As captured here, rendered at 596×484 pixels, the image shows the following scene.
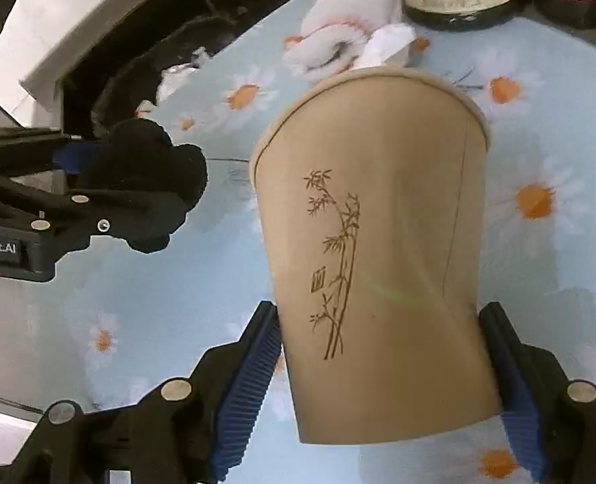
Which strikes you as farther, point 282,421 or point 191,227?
point 191,227

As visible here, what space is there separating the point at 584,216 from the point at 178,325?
0.712ft

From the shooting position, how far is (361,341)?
79mm

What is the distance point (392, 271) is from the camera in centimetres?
8.1

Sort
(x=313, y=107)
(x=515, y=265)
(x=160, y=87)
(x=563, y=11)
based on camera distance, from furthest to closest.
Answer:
(x=160, y=87) → (x=563, y=11) → (x=515, y=265) → (x=313, y=107)

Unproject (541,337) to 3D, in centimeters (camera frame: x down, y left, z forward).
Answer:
(4.0, -9.4, 14.0)

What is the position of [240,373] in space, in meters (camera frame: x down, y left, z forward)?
(0.029, 0.014, 0.088)

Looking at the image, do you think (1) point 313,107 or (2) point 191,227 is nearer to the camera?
(1) point 313,107

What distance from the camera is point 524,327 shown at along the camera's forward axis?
0.476 ft

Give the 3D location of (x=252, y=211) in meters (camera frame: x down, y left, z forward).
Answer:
(-0.017, 0.026, 0.238)

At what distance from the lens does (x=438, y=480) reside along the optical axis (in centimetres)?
13.4

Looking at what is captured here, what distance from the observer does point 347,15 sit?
0.654 feet

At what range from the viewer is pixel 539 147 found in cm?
17.4

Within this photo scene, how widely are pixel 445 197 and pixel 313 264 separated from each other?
34mm

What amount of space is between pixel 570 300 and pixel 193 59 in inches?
21.90

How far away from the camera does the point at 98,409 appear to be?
229 millimetres

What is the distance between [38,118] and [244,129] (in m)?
0.504

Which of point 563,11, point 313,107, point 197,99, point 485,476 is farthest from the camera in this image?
point 197,99

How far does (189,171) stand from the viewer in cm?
18.6

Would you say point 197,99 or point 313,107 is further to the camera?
point 197,99

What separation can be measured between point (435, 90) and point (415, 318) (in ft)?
0.189

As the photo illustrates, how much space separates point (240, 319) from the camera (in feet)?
0.686
